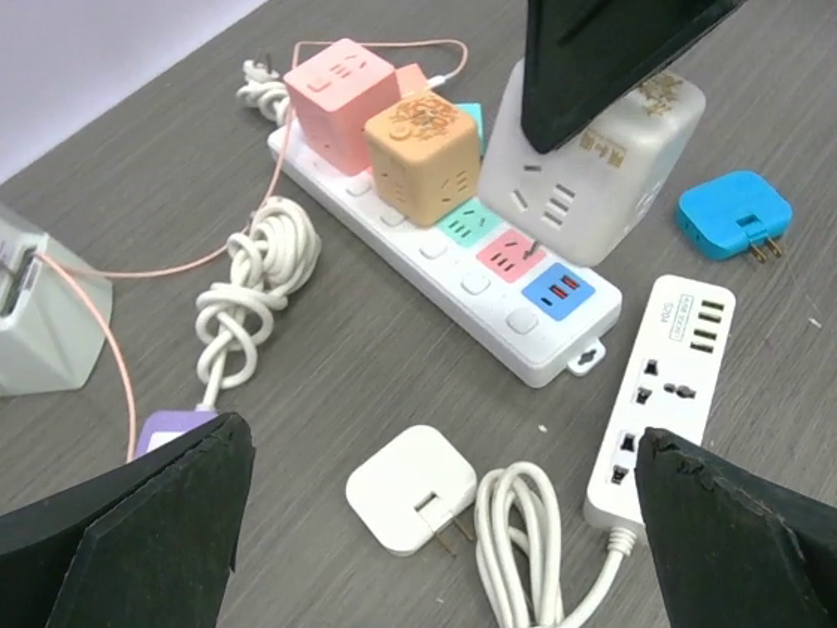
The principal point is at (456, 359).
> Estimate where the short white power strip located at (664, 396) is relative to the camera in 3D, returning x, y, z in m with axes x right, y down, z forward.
(0.115, 0.020, 0.355)
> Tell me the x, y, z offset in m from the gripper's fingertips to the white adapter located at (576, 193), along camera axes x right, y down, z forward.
(0.045, -0.076, 0.075)
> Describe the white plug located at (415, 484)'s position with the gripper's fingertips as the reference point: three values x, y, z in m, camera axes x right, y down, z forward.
(-0.020, 0.051, 0.210)
